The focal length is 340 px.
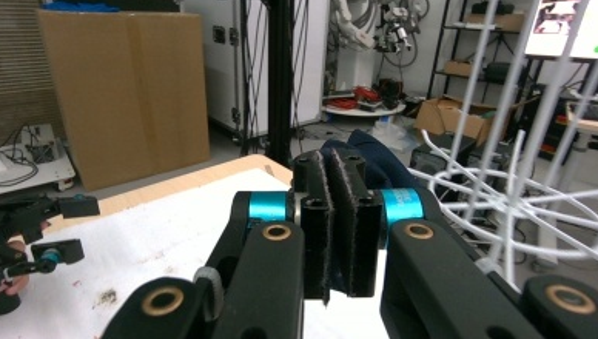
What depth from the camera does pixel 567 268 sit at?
1534 millimetres

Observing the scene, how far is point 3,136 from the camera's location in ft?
6.52

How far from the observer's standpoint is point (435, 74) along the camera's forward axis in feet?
10.89

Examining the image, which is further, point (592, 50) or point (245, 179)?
point (592, 50)

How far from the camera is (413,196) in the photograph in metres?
0.09

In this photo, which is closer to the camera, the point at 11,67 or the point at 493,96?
the point at 11,67

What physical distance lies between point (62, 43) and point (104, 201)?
133.4cm

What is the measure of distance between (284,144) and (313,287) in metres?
1.47

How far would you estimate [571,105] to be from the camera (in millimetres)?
1274

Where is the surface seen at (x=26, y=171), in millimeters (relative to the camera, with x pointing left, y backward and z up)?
(1462, -1752, -12)

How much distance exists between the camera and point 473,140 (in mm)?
1776

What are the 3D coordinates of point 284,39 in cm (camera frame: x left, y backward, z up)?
(6.0, -135.6, 53.1)

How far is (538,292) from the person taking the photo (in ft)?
0.18

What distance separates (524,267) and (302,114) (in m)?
1.80

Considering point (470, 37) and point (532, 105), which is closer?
point (532, 105)

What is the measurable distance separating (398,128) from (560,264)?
1633mm

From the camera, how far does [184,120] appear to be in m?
2.04

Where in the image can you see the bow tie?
(372, 153)
